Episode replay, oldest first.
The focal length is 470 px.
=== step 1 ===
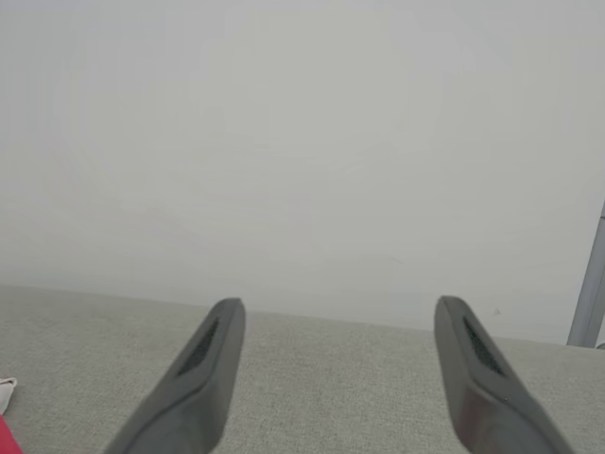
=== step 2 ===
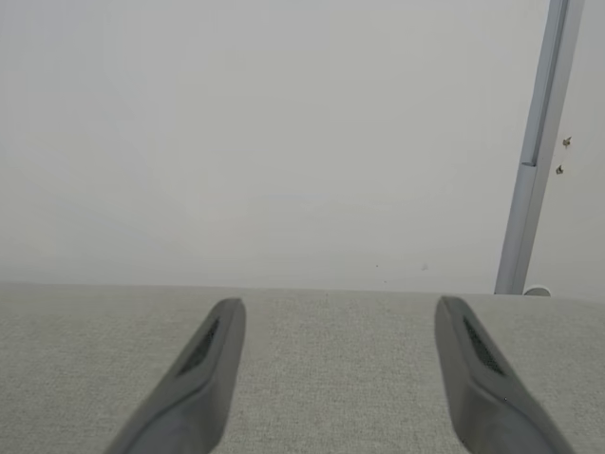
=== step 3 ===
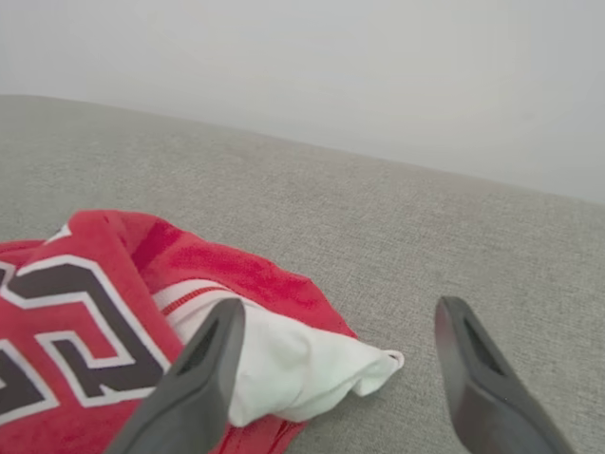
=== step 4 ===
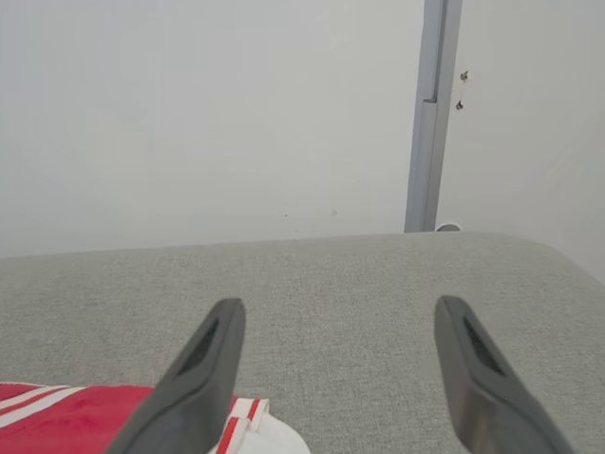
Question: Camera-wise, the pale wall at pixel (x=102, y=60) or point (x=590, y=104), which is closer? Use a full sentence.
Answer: Checking the pale wall at pixel (x=102, y=60) against point (x=590, y=104), the one with less depth is the pale wall at pixel (x=102, y=60).

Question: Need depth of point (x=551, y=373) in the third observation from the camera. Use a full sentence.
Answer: The depth of point (x=551, y=373) in the third observation is 207 millimeters.

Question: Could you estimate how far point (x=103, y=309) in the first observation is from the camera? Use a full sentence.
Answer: From where the picture was taken, point (x=103, y=309) in the first observation is about 508 millimeters away.

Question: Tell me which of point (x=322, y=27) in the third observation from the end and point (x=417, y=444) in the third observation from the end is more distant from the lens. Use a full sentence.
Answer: Of the two, point (x=322, y=27) in the third observation from the end and point (x=417, y=444) in the third observation from the end, the farther is point (x=322, y=27) in the third observation from the end.

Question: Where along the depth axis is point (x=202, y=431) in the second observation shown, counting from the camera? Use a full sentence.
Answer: The z-distance from the camera to point (x=202, y=431) in the second observation shown is 93 millimeters.

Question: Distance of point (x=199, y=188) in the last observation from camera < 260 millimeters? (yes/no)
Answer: no

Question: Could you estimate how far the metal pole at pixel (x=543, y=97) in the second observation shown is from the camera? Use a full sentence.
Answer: Along the camera's viewing axis, the metal pole at pixel (x=543, y=97) in the second observation shown is 554 millimeters out.

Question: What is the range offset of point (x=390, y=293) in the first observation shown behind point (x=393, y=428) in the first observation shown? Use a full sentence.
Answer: The difference in camera distance, point (x=390, y=293) in the first observation shown minus point (x=393, y=428) in the first observation shown, is 321 millimeters.

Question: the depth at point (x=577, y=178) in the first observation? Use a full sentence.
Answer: In camera coordinates, point (x=577, y=178) in the first observation has a depth of 570 millimeters.

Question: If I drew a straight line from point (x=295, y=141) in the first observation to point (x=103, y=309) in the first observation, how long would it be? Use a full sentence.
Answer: The 3D distance between point (x=295, y=141) in the first observation and point (x=103, y=309) in the first observation comes to 298 millimeters.

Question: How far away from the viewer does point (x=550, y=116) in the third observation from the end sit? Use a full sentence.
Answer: From where the picture was taken, point (x=550, y=116) in the third observation from the end is about 563 millimeters away.

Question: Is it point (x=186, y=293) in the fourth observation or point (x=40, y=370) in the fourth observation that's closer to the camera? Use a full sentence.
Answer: Of point (x=186, y=293) in the fourth observation and point (x=40, y=370) in the fourth observation, the camera is closer to point (x=40, y=370) in the fourth observation.

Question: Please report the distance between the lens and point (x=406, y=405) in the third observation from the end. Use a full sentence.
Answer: Point (x=406, y=405) in the third observation from the end lies at roughly 306 millimeters from the camera.

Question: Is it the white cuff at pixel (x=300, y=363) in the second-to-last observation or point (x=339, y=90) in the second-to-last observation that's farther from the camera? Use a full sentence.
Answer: Of the white cuff at pixel (x=300, y=363) in the second-to-last observation and point (x=339, y=90) in the second-to-last observation, the one with the larger depth is point (x=339, y=90) in the second-to-last observation.

